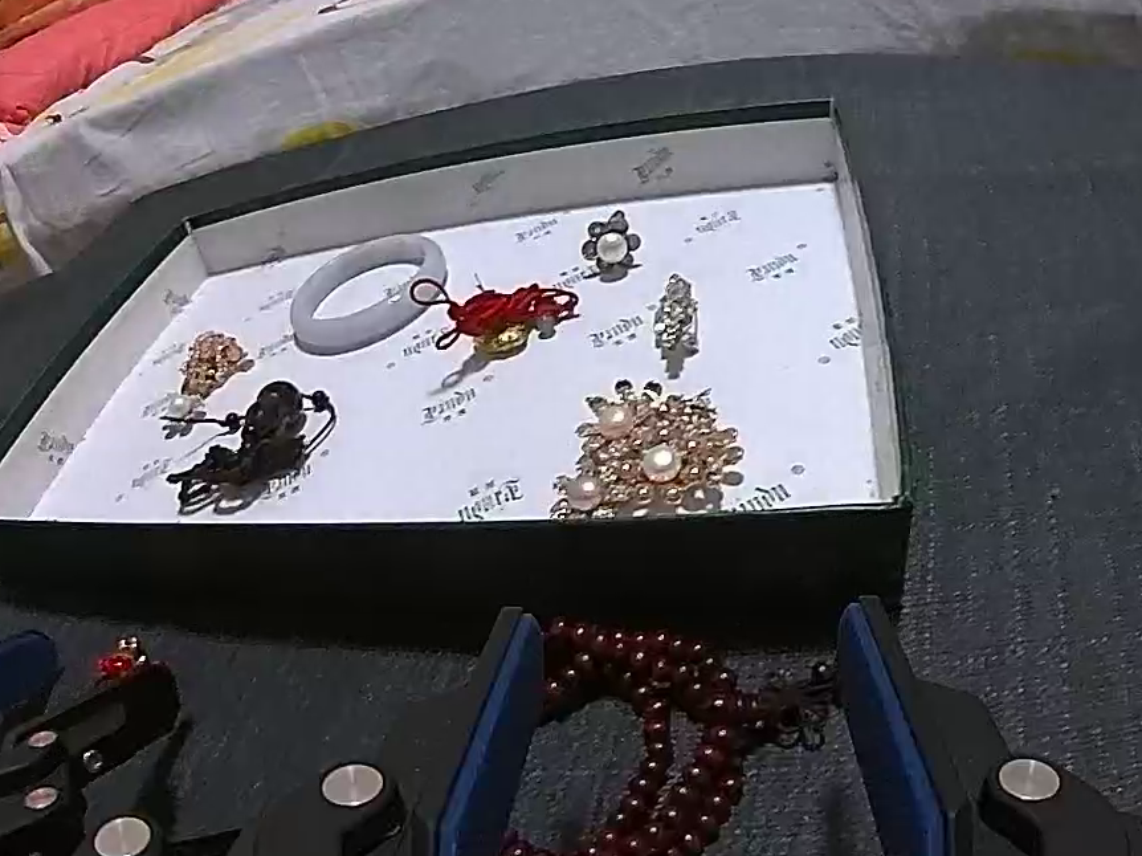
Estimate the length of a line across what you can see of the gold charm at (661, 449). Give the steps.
Real size ≈ 4.1 cm
Endpoints: (580, 449), (742, 449)
Apparent size = 742 − 580 = 162 px
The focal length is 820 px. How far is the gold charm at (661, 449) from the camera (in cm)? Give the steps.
Distance from the camera = focal length × real size ÷ apparent size = 820 × 4.1 ÷ 162 = 20.8 cm
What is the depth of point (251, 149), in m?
0.616
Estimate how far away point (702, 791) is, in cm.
14.2
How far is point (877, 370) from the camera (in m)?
0.211
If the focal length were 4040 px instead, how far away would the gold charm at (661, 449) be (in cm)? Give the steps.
Distance from the camera = focal length × real size ÷ apparent size = 4040 × 4.1 ÷ 162 = 102.2 cm
